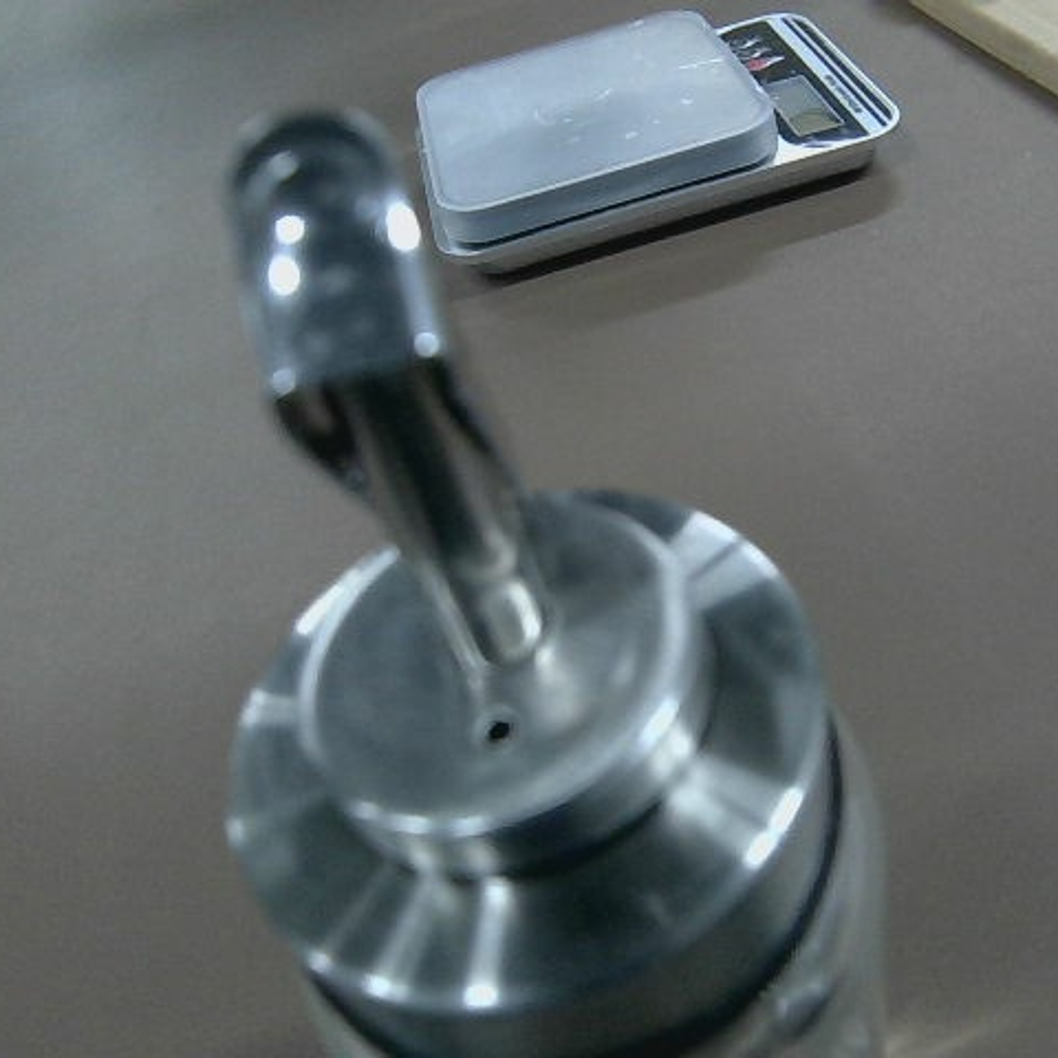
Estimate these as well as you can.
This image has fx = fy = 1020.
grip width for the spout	16 millimetres
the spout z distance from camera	90 millimetres
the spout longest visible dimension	60 millimetres
